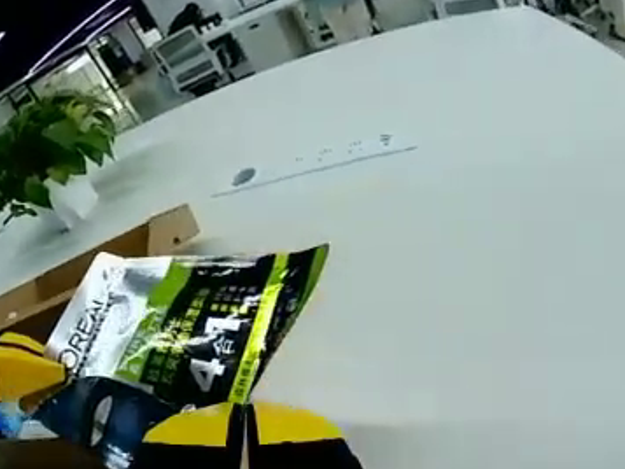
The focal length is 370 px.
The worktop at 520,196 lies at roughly 0.32m from the camera.
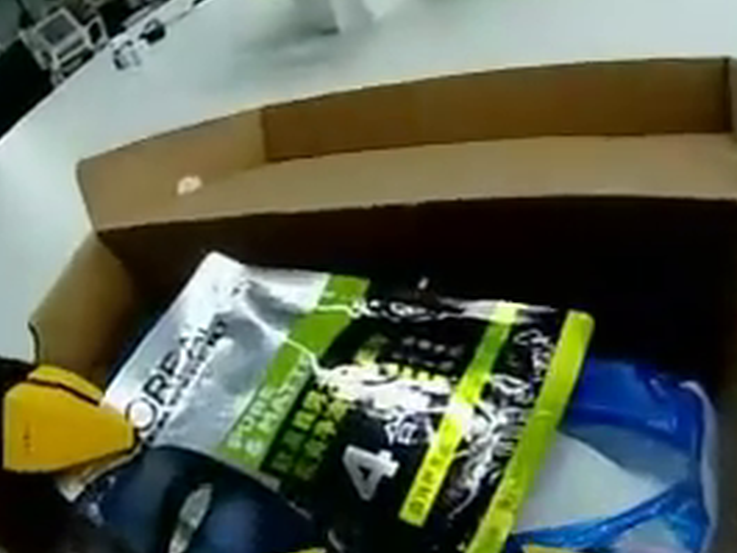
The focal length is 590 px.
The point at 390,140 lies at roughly 0.35m from the camera.
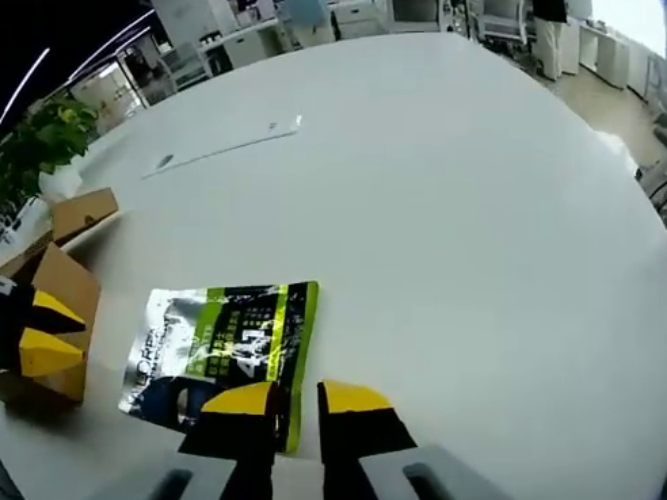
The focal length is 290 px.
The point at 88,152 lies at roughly 0.83m from the camera.
